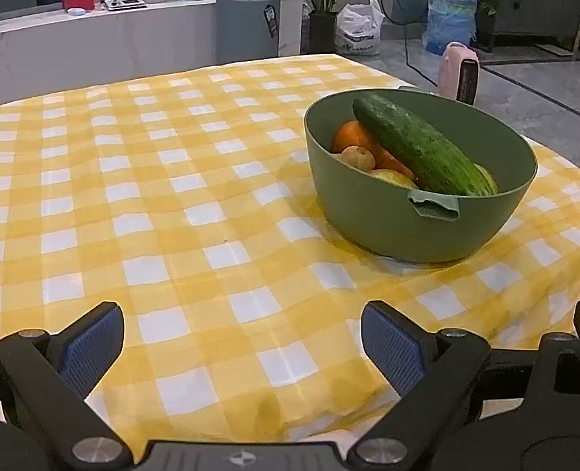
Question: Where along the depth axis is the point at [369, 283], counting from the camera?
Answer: approximately 0.35 metres

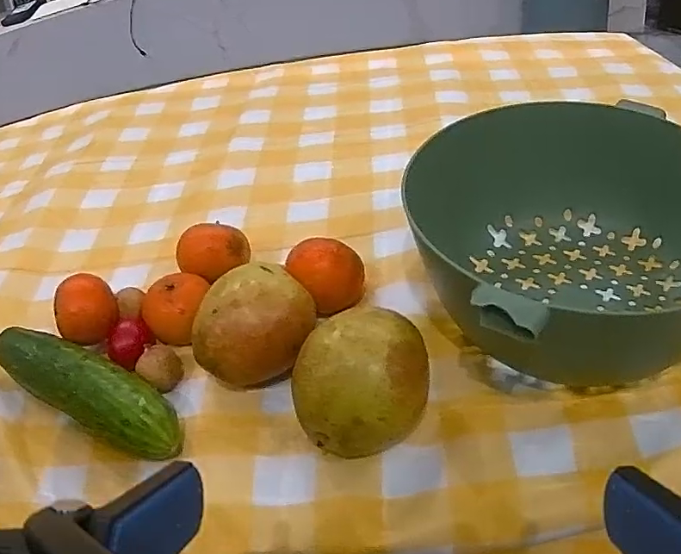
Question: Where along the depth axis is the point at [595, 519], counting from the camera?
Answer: approximately 0.27 metres

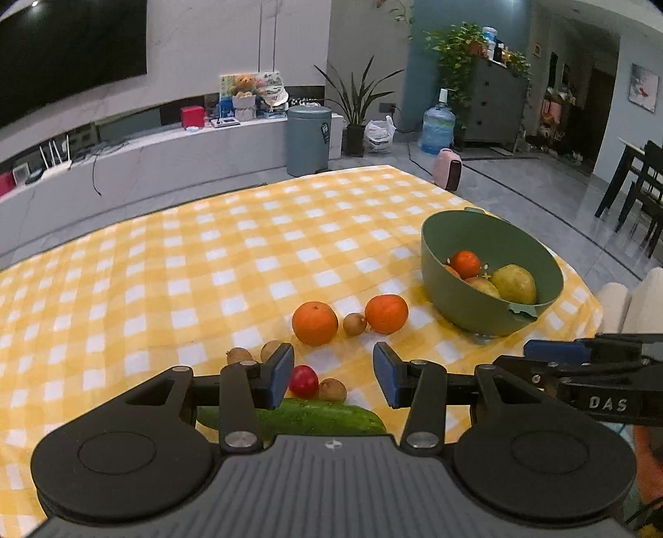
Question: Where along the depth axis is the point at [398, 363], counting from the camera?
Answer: approximately 0.12 metres

